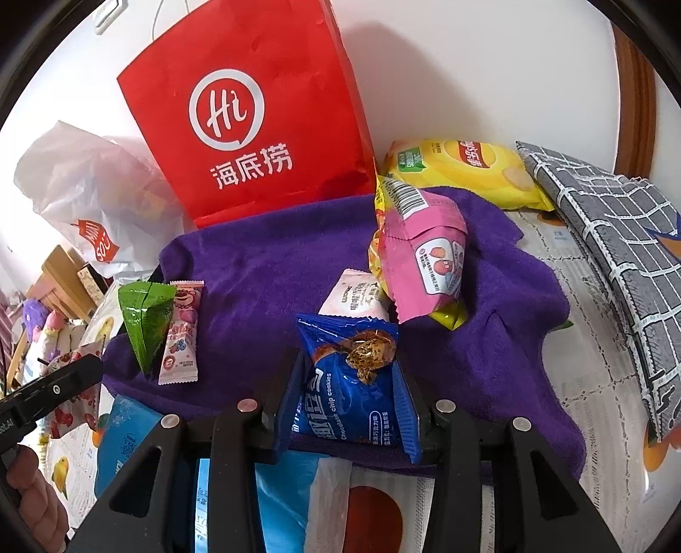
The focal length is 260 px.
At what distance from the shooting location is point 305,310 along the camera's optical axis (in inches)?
7.76

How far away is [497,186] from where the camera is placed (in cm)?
21.2

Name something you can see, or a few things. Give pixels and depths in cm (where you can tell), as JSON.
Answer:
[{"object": "green triangular packet", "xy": [147, 315], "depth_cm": 17.3}, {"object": "grey checked pouch", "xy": [609, 238]}, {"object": "small white sachet", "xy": [356, 294], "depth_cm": 17.2}, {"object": "blue chocolate chip cookie packet", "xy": [353, 383], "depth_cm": 10.5}, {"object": "pink bear candy packet", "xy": [181, 336], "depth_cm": 18.5}, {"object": "red paper bag", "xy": [256, 128], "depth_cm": 19.0}]

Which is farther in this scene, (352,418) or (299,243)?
(299,243)

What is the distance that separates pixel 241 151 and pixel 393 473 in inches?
10.89

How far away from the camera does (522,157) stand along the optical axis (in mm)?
204

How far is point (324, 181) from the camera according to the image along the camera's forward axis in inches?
8.86

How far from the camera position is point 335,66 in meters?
0.14

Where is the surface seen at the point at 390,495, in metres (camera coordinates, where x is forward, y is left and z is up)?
(0.104, -0.023, -0.107)

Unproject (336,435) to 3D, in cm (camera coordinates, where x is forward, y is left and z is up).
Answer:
(10.3, 0.4, -6.5)

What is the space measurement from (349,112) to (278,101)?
60 mm

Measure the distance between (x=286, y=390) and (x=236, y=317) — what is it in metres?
0.14

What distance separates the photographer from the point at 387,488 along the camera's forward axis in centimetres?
10.7

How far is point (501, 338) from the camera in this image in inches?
4.36

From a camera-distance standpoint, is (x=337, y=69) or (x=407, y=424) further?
(x=337, y=69)

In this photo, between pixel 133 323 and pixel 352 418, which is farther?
pixel 133 323

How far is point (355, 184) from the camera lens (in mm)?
227

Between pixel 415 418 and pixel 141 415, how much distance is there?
0.14 meters
